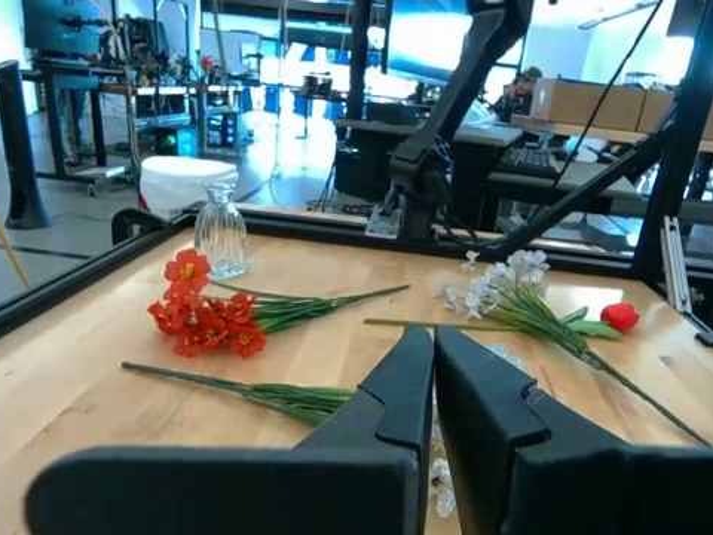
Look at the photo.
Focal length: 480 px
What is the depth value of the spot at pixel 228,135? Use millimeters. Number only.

5394

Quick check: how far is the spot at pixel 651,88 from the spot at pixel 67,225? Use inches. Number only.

138.1

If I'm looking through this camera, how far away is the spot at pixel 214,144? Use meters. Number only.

5.445

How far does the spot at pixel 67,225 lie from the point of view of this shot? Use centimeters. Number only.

332.3

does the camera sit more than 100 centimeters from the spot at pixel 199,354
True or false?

False

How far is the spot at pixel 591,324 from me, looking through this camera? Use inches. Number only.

21.1

